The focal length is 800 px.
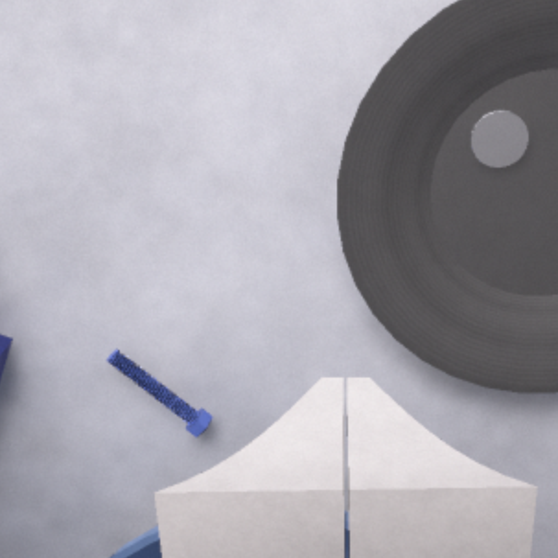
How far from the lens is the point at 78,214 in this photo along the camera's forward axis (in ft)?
0.905

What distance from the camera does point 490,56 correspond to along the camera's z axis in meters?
0.236

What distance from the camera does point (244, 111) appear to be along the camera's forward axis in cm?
25.8

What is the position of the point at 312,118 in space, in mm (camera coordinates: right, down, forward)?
(11, -52, 258)

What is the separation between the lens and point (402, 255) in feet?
0.863

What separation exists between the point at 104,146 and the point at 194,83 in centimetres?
3.7

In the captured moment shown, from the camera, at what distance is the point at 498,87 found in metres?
0.246

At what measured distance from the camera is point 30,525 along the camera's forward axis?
330 millimetres

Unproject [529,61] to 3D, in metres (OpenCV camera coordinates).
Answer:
(0.078, -0.068, 0.240)

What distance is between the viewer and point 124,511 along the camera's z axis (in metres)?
0.325

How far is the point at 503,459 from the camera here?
1.007ft

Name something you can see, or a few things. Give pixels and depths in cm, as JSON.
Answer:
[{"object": "coin", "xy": [499, 139], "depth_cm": 25.0}, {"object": "bolt", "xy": [162, 393], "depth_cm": 29.5}]
